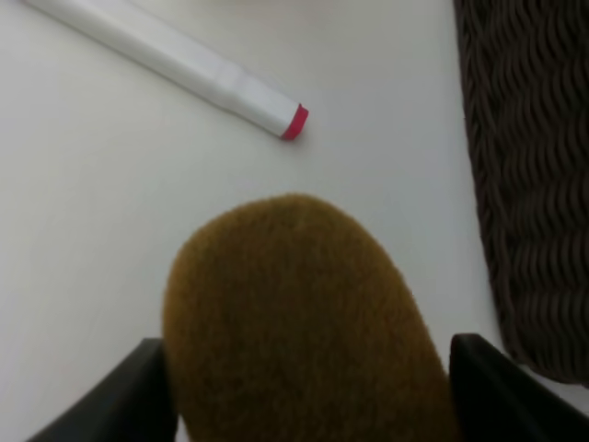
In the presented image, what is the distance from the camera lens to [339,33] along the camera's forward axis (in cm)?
24.0

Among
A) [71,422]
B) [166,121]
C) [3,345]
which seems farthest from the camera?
[166,121]

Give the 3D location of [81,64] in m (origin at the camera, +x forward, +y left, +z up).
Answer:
(0.196, 0.075, 0.054)

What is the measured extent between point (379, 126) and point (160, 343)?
0.156m

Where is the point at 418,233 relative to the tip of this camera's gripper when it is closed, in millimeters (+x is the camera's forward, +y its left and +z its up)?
(119, -49, 25)

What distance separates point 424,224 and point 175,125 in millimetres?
111

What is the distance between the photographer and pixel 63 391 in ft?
0.586

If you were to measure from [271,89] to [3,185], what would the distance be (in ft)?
0.317

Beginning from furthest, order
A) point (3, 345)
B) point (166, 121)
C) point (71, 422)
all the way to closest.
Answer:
point (166, 121)
point (3, 345)
point (71, 422)

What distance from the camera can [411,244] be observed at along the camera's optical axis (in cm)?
23.7

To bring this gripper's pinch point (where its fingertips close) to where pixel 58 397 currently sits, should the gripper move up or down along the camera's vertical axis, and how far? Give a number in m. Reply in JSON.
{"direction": "down", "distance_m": 0.025}

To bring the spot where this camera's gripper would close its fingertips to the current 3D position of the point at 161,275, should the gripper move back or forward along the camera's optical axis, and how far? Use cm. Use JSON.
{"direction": "forward", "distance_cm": 7.5}

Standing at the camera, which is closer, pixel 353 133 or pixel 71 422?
pixel 71 422

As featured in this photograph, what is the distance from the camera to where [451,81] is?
259 millimetres

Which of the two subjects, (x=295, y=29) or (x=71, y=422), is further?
(x=295, y=29)

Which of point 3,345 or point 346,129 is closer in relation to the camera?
point 3,345

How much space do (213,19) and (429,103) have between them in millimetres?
100

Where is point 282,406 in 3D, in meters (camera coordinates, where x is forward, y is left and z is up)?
(0.093, 0.002, -0.030)

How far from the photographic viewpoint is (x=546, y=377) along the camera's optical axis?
21.6cm

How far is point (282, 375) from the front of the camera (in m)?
0.095

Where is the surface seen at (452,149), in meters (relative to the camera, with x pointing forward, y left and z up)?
(0.253, -0.070, 0.032)

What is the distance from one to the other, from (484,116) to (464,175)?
2.7cm

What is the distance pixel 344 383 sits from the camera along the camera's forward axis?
0.095 m

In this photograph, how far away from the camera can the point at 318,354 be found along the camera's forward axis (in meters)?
0.097

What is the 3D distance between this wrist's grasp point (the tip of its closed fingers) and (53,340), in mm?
100

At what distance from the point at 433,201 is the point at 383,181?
25 mm

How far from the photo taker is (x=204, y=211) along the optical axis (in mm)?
205
